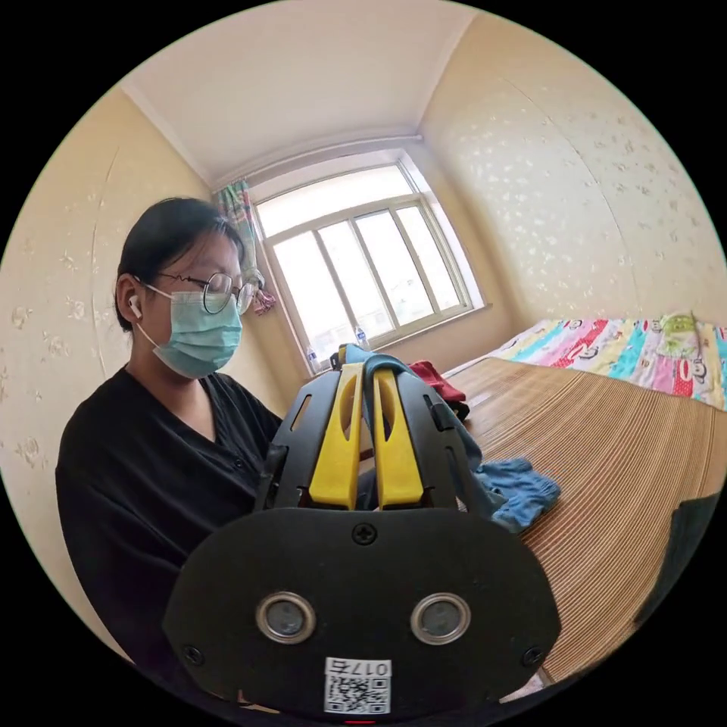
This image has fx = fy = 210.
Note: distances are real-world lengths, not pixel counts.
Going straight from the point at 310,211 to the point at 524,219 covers 1.98 m.
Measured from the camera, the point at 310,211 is 1.76 m away.
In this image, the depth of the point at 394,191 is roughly 1.79 m.
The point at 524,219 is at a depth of 1.15 m.
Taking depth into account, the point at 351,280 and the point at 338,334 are 0.52 m apart.
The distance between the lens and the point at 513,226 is 1.29 m.
